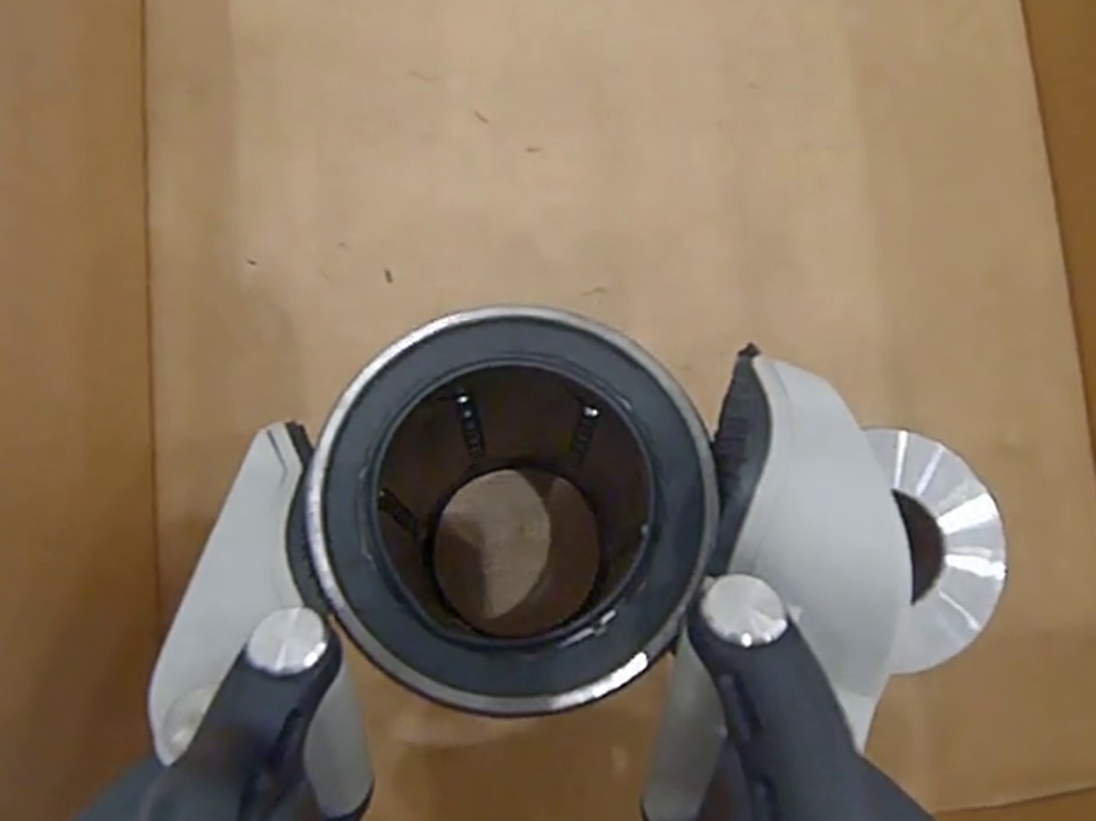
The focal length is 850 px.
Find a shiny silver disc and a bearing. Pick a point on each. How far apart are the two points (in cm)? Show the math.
Shiny silver disc: pixel (949, 563), depth ~ 12.7 cm
Bearing: pixel (517, 356), depth ~ 11.1 cm
Difference across the image ~ 7.1 cm
Depth difference = 12.7 - 11.1 = 1.6 cm
Distance = sqrt(difference across the image**2 + depth difference**2) = sqrt(7.1**2 + 1.6**2) = 7.3 cm
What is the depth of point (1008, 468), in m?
0.182
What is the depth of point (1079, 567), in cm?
18.0
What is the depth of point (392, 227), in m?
0.180
